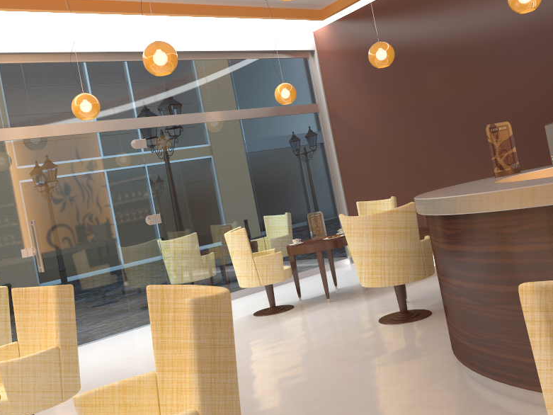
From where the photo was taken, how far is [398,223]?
5258 millimetres

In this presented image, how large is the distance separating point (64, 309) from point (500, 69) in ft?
19.0

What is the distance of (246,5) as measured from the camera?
8.71 metres

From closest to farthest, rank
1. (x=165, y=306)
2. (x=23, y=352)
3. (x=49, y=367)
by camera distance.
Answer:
(x=165, y=306) → (x=49, y=367) → (x=23, y=352)

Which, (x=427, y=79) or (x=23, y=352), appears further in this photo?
(x=427, y=79)

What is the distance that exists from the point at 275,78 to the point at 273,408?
21.5 ft

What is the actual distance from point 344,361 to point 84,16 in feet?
17.5

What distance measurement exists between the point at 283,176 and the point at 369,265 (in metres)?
4.28

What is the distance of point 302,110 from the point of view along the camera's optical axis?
9874mm

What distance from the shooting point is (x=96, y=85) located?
7891 millimetres

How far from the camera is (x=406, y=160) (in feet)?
29.4

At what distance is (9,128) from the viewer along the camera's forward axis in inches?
284

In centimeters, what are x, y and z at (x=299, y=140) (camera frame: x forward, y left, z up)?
(978, -37, 105)

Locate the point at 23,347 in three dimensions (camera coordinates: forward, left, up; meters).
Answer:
(4.13, 1.64, -0.90)

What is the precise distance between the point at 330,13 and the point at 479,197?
6969 mm

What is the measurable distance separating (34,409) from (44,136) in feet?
15.0

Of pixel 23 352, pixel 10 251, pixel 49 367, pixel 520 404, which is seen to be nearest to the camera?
pixel 520 404

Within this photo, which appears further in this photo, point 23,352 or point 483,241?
point 23,352

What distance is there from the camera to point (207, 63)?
892 centimetres

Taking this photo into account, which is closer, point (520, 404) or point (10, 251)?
point (520, 404)

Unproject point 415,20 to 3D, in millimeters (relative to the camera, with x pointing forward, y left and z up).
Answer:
(8396, -1889, 2527)

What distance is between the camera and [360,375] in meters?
4.22

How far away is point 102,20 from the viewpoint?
783cm
